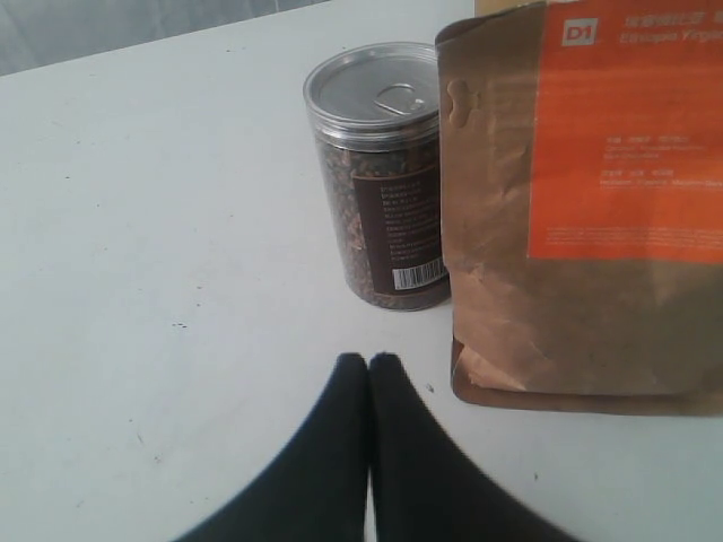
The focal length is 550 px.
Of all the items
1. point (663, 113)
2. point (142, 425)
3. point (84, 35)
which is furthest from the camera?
point (84, 35)

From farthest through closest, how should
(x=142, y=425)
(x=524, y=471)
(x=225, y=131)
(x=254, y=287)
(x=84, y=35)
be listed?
1. (x=84, y=35)
2. (x=225, y=131)
3. (x=254, y=287)
4. (x=142, y=425)
5. (x=524, y=471)

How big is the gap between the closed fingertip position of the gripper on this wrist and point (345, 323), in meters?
0.193

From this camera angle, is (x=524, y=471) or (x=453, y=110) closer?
(x=453, y=110)

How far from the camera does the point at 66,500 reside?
25.5 cm

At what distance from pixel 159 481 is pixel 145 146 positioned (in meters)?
0.315

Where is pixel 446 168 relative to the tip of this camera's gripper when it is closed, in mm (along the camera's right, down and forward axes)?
(29, -59, 74)

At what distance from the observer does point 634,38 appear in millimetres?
156

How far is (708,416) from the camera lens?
248 millimetres

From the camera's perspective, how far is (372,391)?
0.097m

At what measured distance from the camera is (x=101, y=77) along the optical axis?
0.607m

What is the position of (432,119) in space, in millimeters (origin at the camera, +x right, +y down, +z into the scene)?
(29, -51, 223)

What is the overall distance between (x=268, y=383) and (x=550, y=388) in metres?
0.138

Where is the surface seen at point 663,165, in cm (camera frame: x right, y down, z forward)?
(9.5, -2.5, 17.6)

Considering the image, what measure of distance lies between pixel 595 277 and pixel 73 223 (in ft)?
1.193

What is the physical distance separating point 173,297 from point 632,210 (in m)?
0.261

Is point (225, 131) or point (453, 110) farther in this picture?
point (225, 131)

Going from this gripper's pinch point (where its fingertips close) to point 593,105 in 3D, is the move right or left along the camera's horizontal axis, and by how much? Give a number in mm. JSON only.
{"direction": "right", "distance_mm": 69}

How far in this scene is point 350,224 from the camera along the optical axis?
27.2cm

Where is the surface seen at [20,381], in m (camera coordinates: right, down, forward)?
(-0.186, 0.074, 0.309)

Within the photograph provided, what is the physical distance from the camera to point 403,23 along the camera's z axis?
61.1 cm

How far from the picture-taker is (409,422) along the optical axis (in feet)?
0.287

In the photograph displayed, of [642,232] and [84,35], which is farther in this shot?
[84,35]

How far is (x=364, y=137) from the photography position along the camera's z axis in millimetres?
227

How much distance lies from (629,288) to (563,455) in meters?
0.085

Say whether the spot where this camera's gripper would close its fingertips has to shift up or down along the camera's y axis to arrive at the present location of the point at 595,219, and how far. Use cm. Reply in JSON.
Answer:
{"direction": "up", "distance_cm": 4.1}

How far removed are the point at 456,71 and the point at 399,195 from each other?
8.3 centimetres
